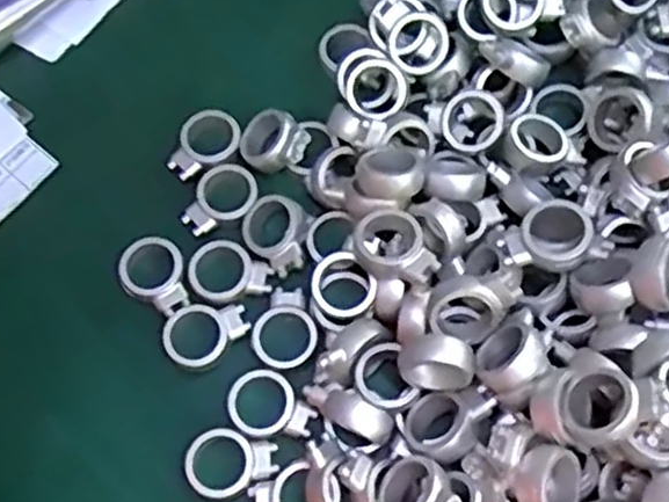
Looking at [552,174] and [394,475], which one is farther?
[552,174]

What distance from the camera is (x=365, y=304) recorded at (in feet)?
1.010

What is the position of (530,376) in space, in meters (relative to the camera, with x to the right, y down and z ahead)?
(0.068, 0.044, 0.273)

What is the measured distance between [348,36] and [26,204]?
0.162m

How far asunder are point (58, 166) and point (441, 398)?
201 millimetres

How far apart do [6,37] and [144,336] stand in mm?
168

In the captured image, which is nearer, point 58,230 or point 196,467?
point 196,467

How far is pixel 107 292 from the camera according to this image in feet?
1.082

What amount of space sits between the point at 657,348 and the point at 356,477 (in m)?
0.115

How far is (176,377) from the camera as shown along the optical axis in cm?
31.7

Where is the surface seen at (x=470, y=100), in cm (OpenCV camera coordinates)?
(5.8, -6.4, 33.8)

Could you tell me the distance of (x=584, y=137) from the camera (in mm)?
339

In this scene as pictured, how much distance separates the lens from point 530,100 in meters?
0.346

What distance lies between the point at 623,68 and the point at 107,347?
9.66 inches

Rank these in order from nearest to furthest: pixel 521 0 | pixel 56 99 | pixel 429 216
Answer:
pixel 429 216 → pixel 521 0 → pixel 56 99

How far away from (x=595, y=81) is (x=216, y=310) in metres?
0.189

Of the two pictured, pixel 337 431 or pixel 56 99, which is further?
pixel 56 99

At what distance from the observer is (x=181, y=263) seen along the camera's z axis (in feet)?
1.075

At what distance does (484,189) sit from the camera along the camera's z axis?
32.1 centimetres

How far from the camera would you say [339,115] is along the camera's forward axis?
0.342 metres

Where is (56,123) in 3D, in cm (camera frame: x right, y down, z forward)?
(-12.9, -5.9, 37.6)

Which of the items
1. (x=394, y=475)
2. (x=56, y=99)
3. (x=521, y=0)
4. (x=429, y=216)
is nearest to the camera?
(x=394, y=475)

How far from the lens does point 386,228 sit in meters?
0.311
